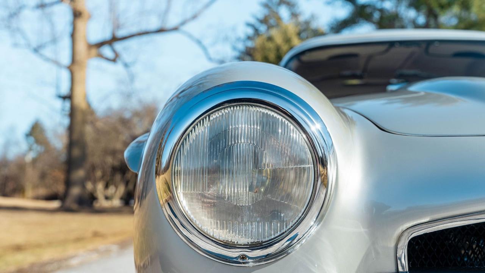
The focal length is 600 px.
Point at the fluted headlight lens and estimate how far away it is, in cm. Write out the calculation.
Location: (244, 174)
Edge pixels: (176, 193), (311, 155)
Size in the image = √((311 - 176)² + (193 - 155)²) = 140 px
Actual size ≈ 17.0 cm
Distance = focal length · actual size / size in the image = 600 · 17.0 / 140 = 72.9 cm
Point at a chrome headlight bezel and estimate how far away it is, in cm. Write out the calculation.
Location: (263, 100)
Edge pixels: (225, 262), (268, 84)
Size in the image = √((268 - 225)² + (262 - 84)²) = 183 px
Actual size ≈ 22.3 cm
Distance = focal length · actual size / size in the image = 600 · 22.3 / 183 = 73.1 cm
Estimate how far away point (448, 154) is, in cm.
76.6
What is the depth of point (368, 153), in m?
0.782
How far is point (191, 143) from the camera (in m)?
0.741
